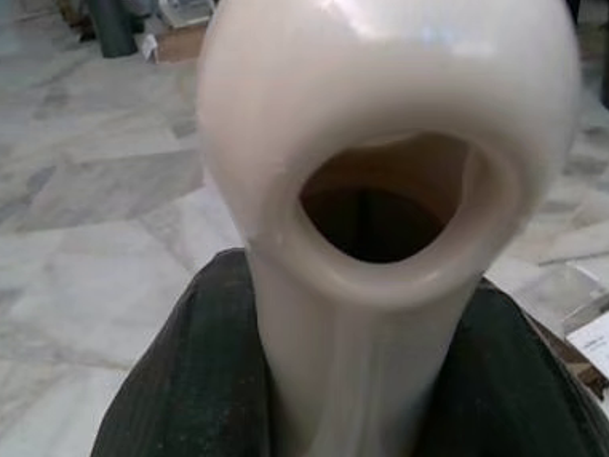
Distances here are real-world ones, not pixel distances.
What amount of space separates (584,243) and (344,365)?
125.5cm

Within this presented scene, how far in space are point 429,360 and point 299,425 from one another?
0.056 ft

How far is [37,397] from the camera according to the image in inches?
41.74

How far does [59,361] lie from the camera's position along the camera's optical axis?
111.4cm

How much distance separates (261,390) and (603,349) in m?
1.022

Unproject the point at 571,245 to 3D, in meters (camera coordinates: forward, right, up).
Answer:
(1.209, 0.491, -0.030)

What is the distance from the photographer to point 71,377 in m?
1.085

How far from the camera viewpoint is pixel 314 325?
0.199 feet

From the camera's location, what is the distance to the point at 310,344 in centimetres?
6.2

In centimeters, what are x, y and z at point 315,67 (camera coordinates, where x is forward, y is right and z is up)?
(5.6, 0.1, 1.4)

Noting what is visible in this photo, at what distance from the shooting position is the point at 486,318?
0.077 metres

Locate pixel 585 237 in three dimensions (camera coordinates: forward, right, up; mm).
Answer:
(1226, 525, -16)

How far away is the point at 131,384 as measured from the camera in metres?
0.073

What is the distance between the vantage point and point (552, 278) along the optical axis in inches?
44.95

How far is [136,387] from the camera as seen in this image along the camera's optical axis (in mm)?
69
